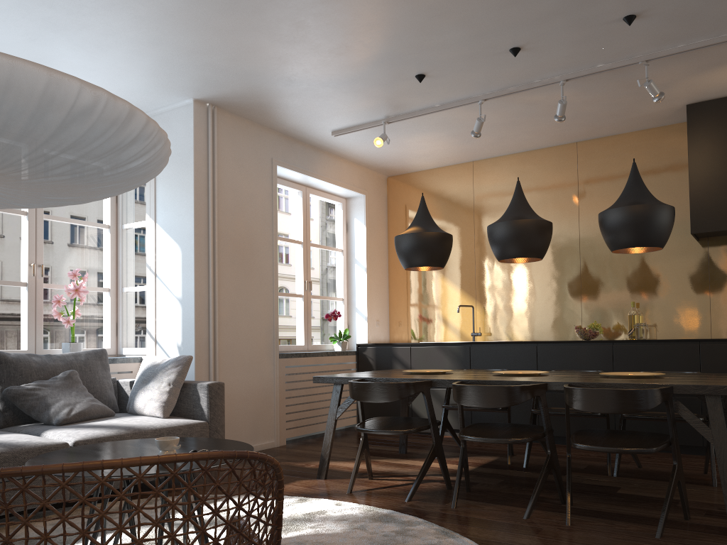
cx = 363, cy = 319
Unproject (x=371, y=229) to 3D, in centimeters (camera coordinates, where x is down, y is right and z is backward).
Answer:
(-99, 9, -689)

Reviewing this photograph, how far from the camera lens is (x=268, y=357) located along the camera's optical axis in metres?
5.44

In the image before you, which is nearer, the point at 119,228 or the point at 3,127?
the point at 3,127

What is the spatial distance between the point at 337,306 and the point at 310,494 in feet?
82.0

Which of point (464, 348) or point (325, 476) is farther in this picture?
point (464, 348)

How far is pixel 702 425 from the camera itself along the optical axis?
9.82 ft

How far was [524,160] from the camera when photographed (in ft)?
20.7

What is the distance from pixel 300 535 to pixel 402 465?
1774mm

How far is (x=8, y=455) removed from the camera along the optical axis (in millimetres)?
3030

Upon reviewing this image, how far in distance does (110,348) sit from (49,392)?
1376 mm

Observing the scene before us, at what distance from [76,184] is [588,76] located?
12.0 ft

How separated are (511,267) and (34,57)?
4.45m

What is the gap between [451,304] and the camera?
6710 millimetres

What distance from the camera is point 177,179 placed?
16.1 feet

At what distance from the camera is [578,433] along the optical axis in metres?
3.32

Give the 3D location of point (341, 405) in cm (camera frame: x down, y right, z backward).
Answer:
(57, -14, -416)

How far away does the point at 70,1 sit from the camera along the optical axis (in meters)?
3.43

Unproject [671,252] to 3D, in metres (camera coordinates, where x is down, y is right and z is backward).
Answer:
(-0.59, 2.71, -5.54)

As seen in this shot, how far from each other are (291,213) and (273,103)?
48005 millimetres

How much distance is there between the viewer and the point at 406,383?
11.7 ft

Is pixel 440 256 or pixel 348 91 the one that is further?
pixel 348 91

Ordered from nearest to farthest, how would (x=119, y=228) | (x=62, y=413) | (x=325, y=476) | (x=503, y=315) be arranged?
(x=62, y=413) → (x=325, y=476) → (x=119, y=228) → (x=503, y=315)

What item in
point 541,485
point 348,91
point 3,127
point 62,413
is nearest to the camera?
point 3,127
